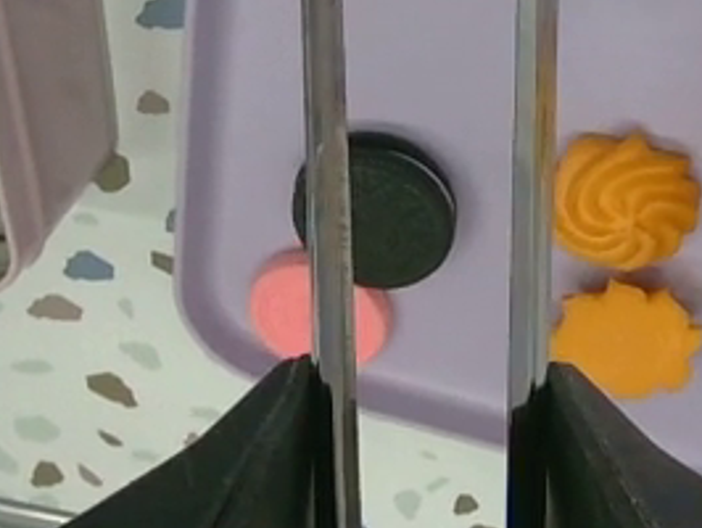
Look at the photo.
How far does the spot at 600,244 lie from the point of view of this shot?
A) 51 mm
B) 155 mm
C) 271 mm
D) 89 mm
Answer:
C) 271 mm
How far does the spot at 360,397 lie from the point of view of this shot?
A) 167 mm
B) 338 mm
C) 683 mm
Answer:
B) 338 mm
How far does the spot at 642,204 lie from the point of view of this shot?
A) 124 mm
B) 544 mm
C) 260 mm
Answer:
C) 260 mm
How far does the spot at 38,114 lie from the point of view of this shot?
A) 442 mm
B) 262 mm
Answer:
B) 262 mm
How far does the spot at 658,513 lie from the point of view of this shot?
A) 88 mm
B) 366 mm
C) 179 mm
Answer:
A) 88 mm
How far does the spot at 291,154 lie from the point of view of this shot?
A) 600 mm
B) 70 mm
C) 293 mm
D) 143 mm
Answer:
C) 293 mm
